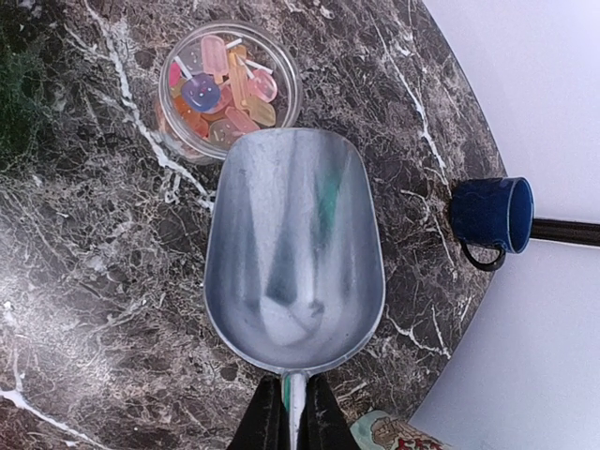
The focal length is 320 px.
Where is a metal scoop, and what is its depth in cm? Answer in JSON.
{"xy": [295, 254], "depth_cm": 9.8}
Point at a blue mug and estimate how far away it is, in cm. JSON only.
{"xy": [492, 217], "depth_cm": 30.7}
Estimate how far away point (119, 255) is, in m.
0.195
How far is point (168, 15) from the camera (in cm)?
19.2
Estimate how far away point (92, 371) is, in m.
0.186
